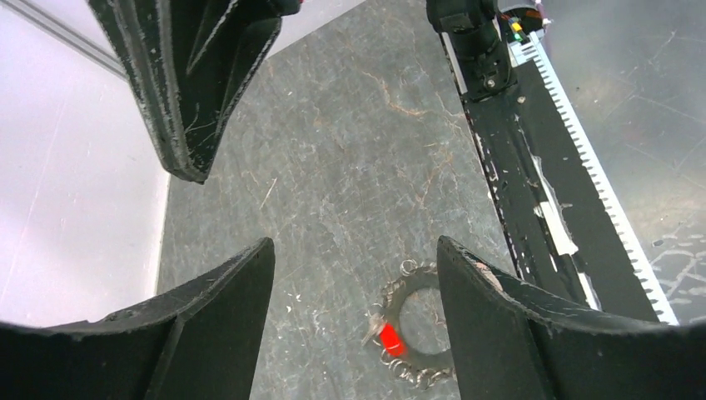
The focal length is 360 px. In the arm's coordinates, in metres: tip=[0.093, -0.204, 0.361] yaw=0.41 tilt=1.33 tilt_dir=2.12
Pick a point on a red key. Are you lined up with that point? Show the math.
Red key: pixel (390, 341)
Where the gripper would land, going straight down: (501, 317)
Gap right in the image ~ -0.147 m
Gap up in the image ~ -0.024 m
Image right, in the arm's axes = (cos(yaw), sin(yaw)) = (cos(0.41), sin(0.41)) = (0.917, 0.399)
Image up, in the arm's axes = (-sin(yaw), cos(yaw)) = (-0.399, 0.917)
Move = gap right * image right + gap up * image up = -0.147 * (0.917, 0.399) + (-0.024) * (-0.399, 0.917) = (-0.125, -0.081) m
New position = tip + move = (0.093, -0.204) + (-0.125, -0.081) = (-0.032, -0.285) m
Length of the move = sqrt((-0.125)**2 + (-0.081)**2) = 0.149 m
Lined up (within 0.02 m)? 0.149 >= 0.02, so no
